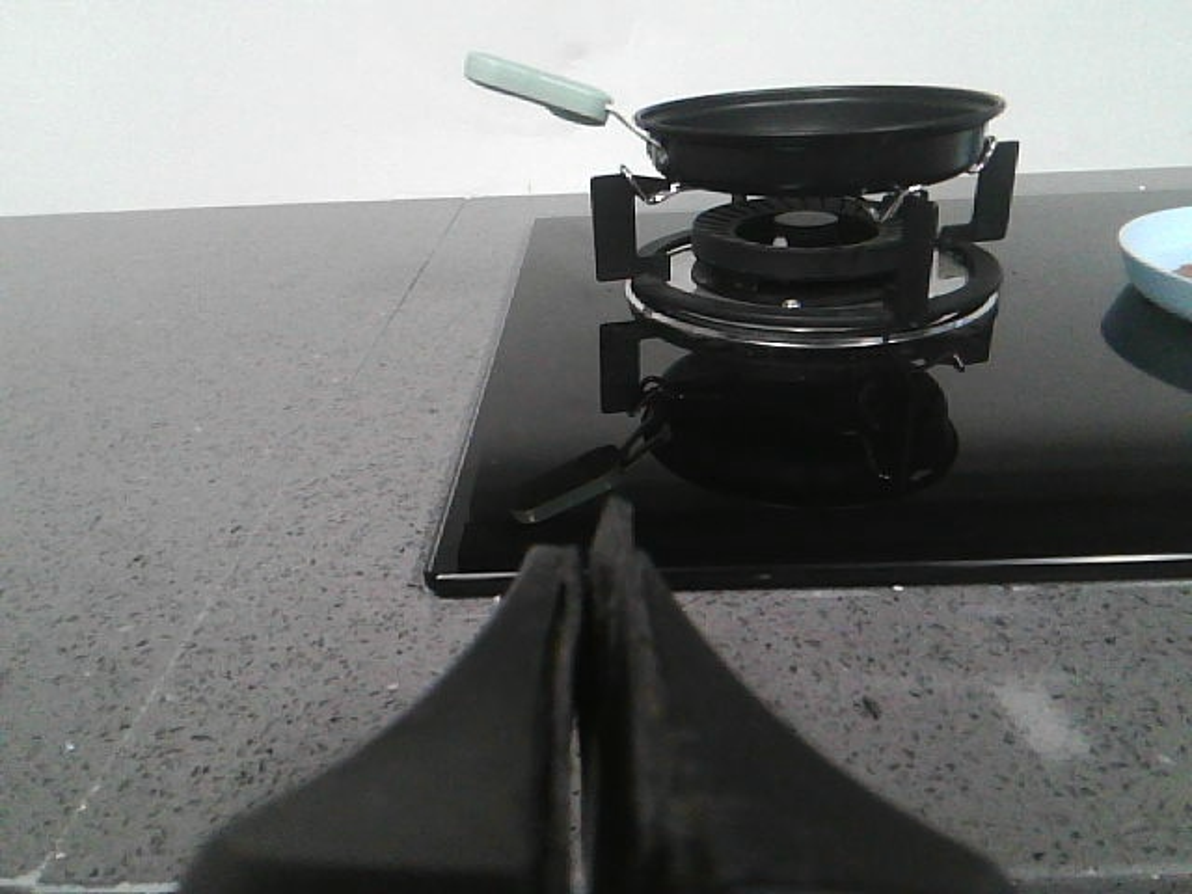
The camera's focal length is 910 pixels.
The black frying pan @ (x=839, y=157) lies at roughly 35.0 centimeters from the camera.
